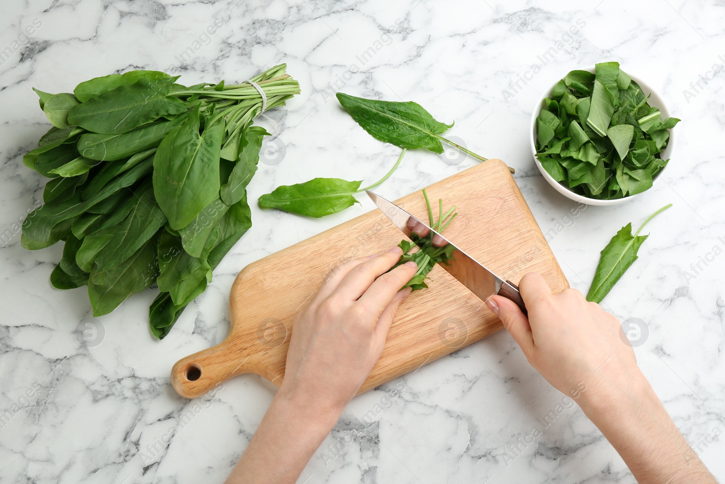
Q1. longest dimension the wooden cutting board
(Unit: centimeters)
A1. 39 cm

Q2. Estimate depth: the kitchen knife. (Unit: centimeters)
A2. 54 cm

Q3. The loose sorrel leaf on table @ x=399, y=124, length end to end, in centimeters?
A3. 20 cm

Q4. Judging by the image, how wide do you think the wooden cutting board is, in centimeters?
A4. 16 cm

Q5. Would a ruler show the loose sorrel leaf on table @ x=399, y=124 as wider than 11 cm?
A5. no

